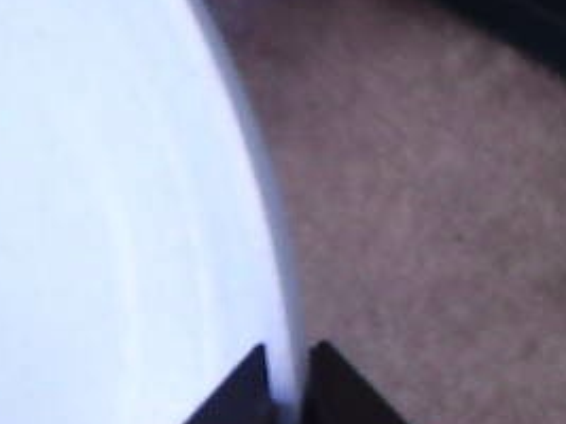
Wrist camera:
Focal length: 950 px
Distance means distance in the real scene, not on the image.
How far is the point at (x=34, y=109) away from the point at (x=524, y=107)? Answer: 11.7 centimeters
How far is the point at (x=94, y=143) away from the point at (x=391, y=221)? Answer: 10.4 centimeters
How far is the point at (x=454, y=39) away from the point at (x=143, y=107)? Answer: 10.8 centimeters
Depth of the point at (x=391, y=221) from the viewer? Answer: 23.3 centimeters
